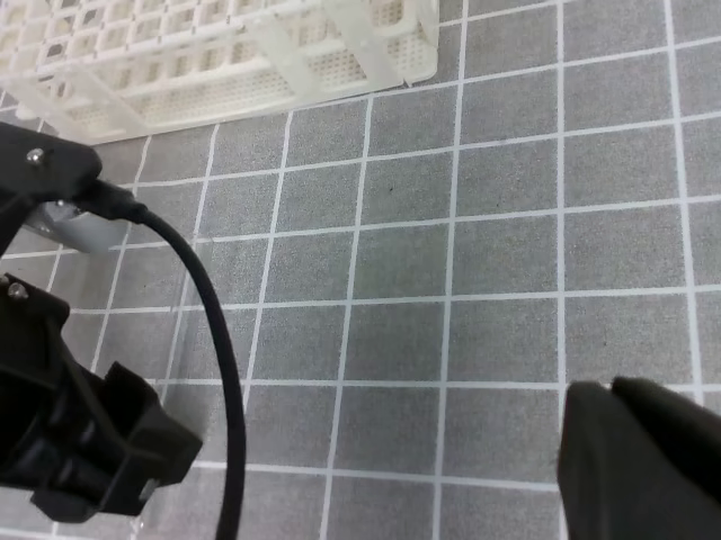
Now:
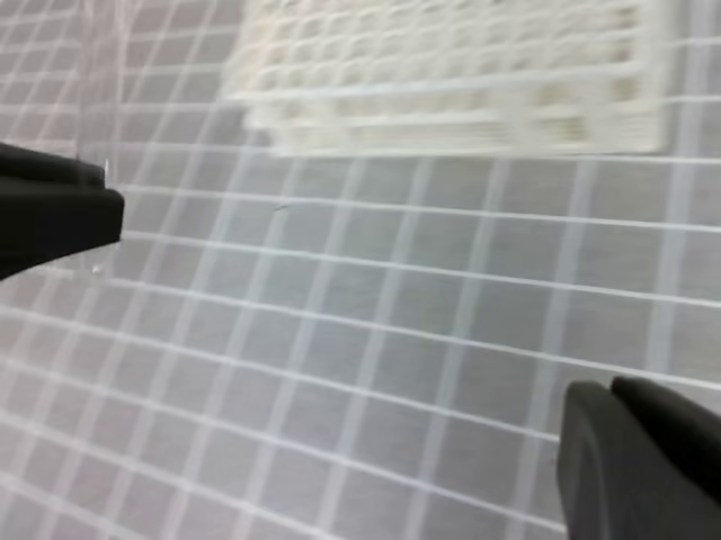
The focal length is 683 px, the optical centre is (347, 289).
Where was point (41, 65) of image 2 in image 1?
out of view
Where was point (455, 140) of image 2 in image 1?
[245, 99]
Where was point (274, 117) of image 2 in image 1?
[45, 101]
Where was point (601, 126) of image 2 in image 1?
[375, 57]
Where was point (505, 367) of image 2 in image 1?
[318, 321]
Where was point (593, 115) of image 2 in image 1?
[362, 44]
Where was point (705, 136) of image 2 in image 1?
[481, 55]
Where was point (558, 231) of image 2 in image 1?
[355, 173]
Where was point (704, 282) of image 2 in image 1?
[496, 197]
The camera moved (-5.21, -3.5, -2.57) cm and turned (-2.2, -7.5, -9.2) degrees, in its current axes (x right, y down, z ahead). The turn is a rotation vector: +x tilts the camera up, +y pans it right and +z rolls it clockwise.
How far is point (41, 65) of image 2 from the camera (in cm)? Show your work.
Match in image 1: out of view, so can't triangulate
Depth by eye ≈ 65.2 cm
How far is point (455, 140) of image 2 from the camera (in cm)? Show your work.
Match in image 1: (245, 99)
Lens distortion: small
Without the rotation = (245, 99) rotated by (2.2, 7.5, 9.2) degrees = (368, 65)
Disparity in x = 368 - 455 = -87 px
Pixels from centre = 368 - 347 = 21 px
Depth = (focal length × move right - pixels from centre × move ahead) / disparity = (683 × (-5.21) - 21 × (-2.57)) / (-87) = (-3558.43 - (-53.97)) / (-87) = -3504.46 / (-87) = 40.3 cm
